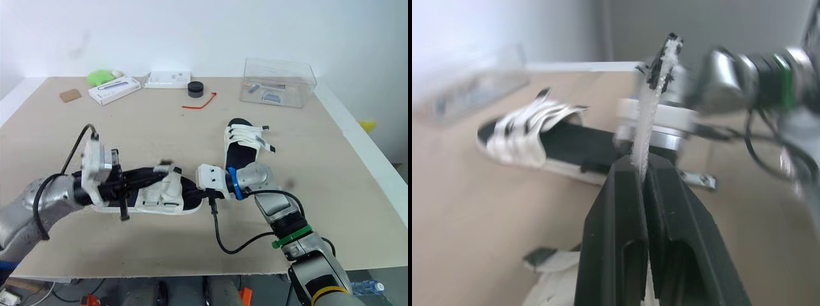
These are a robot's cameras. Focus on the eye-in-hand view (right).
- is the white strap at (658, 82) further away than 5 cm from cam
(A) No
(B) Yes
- (B) Yes
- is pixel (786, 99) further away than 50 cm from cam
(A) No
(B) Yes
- (A) No
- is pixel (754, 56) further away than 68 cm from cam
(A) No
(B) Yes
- (A) No
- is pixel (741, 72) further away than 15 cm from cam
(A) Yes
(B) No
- (A) Yes
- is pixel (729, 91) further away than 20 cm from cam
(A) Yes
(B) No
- (A) Yes
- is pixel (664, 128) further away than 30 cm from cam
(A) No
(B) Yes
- (A) No
